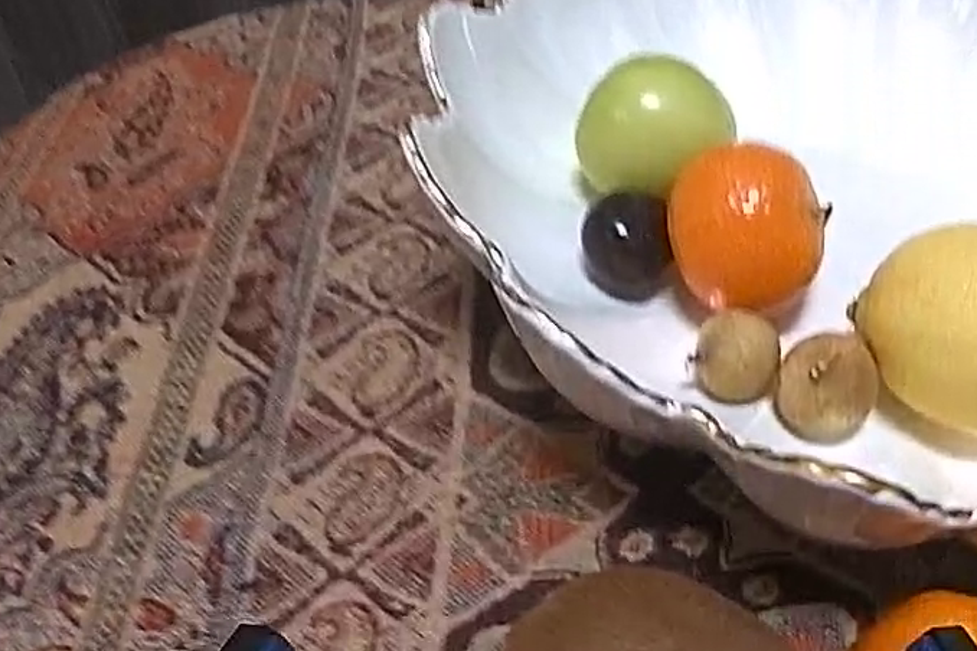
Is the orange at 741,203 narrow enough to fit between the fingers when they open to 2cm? no
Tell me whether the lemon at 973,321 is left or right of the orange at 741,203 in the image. right
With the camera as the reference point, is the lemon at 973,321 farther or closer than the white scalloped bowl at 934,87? closer
